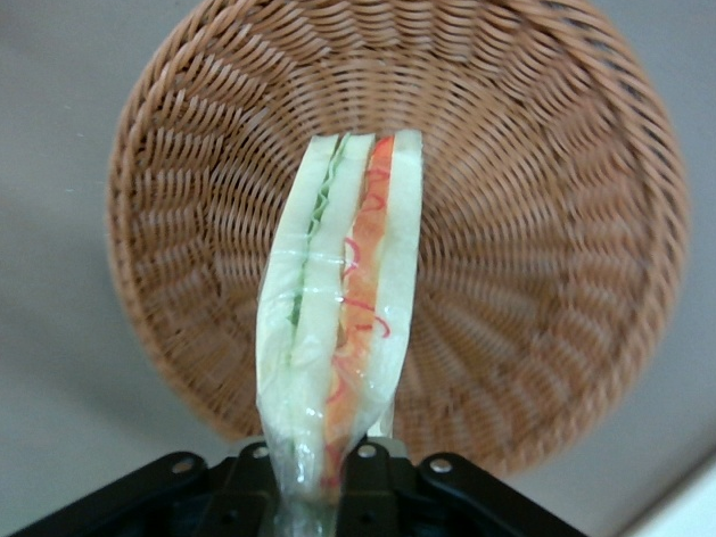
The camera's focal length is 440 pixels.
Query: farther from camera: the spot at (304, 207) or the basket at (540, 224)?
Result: the basket at (540, 224)
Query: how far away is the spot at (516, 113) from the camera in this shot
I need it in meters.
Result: 0.234 m
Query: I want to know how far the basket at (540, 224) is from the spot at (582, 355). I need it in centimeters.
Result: 7.6 cm
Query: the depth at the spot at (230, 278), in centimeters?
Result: 28.5 cm
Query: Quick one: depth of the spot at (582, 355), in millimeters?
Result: 241 mm
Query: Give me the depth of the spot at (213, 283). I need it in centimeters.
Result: 28.7 cm
